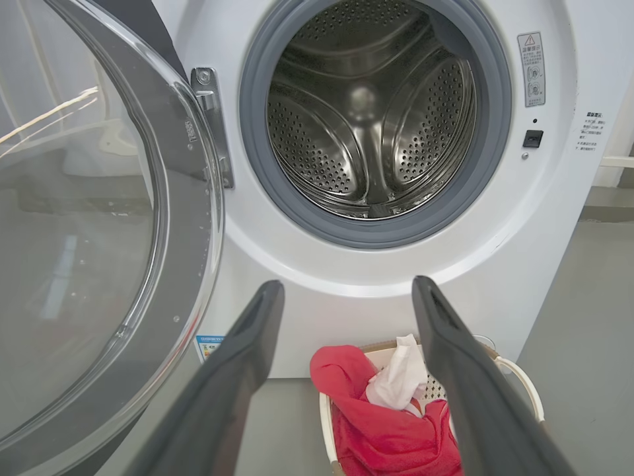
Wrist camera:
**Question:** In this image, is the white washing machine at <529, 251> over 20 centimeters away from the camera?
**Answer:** Yep

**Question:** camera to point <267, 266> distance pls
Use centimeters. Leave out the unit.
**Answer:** 46.1

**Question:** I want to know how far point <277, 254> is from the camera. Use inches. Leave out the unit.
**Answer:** 18.4

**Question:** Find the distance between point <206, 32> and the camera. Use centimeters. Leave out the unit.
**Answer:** 33.3

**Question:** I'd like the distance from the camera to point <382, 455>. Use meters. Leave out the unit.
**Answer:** 0.393

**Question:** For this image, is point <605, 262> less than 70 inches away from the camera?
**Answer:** Yep

